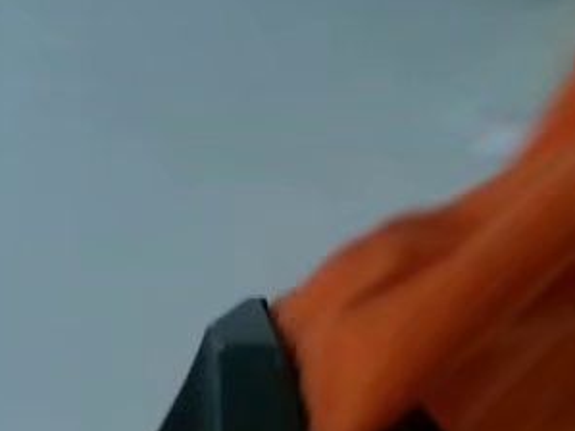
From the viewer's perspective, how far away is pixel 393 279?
7.9cm

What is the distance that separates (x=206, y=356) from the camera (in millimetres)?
77

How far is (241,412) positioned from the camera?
2.59 inches

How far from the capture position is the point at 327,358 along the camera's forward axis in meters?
0.072

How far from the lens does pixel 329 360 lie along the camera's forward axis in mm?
71
